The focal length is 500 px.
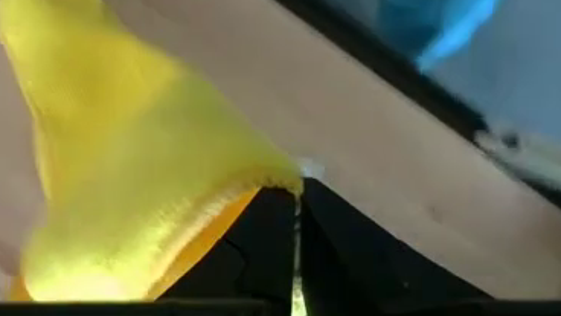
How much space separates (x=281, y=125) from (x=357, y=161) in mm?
53

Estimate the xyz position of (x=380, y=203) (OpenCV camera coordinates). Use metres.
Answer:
(0.061, 0.028, 0.313)

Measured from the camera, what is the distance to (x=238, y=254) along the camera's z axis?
0.232 feet

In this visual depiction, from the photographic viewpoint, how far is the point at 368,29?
0.323 metres

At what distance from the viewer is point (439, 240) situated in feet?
1.038

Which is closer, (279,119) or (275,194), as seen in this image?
(275,194)

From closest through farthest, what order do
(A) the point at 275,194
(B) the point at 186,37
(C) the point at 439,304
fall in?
1. (C) the point at 439,304
2. (A) the point at 275,194
3. (B) the point at 186,37

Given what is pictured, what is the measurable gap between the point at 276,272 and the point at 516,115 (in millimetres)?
1097

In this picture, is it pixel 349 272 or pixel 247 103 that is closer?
pixel 349 272

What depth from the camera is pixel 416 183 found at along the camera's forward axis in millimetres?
318

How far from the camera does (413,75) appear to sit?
32.4 centimetres

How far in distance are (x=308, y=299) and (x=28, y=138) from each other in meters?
0.250

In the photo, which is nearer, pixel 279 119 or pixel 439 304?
pixel 439 304

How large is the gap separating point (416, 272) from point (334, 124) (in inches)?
9.83

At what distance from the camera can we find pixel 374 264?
0.227ft

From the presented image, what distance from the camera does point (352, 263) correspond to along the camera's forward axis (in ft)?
0.227

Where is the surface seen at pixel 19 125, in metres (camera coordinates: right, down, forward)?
(-0.157, -0.019, 0.287)

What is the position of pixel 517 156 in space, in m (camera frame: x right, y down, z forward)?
(0.154, -0.002, 0.329)

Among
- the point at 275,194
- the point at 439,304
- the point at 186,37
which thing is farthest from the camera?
the point at 186,37

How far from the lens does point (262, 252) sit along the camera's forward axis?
0.071 m

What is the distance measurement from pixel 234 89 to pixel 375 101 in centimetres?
9.1

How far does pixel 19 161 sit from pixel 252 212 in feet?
0.819

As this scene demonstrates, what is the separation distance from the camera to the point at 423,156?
1.050ft
